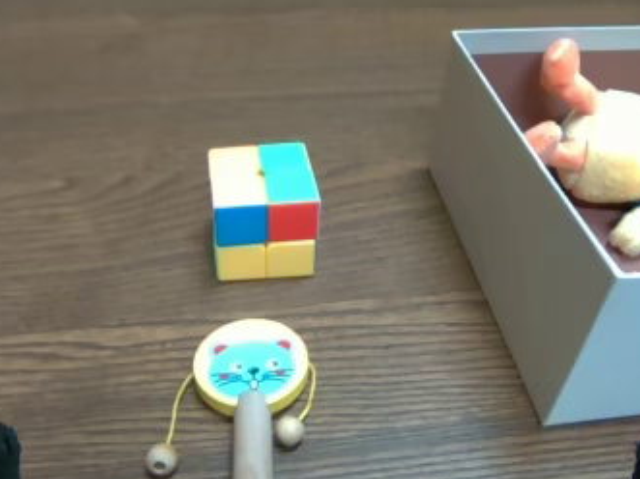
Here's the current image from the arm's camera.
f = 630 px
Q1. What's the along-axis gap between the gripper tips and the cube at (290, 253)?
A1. 21 cm.

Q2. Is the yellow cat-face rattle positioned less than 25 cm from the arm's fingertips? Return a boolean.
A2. True

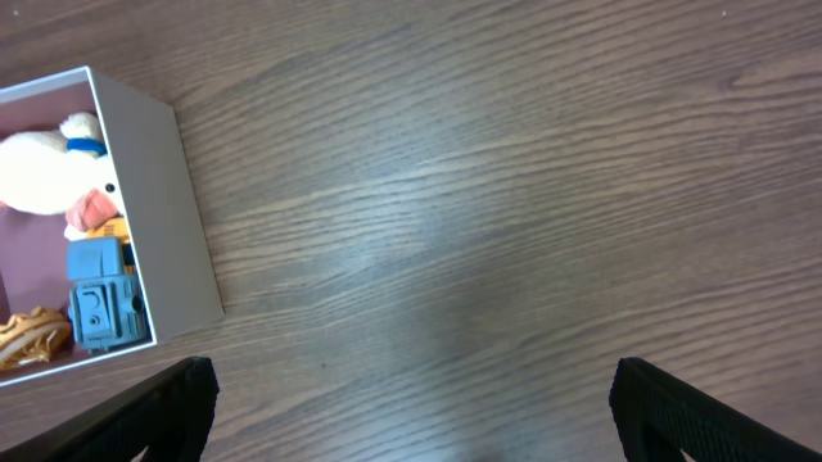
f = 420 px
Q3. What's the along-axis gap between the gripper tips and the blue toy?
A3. 17 cm.

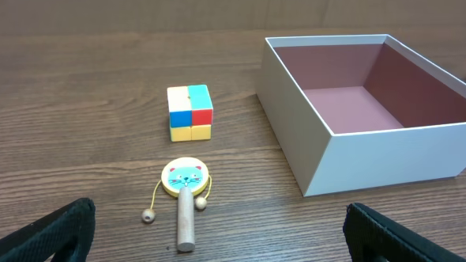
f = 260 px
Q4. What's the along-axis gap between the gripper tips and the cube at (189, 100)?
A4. 21 cm.

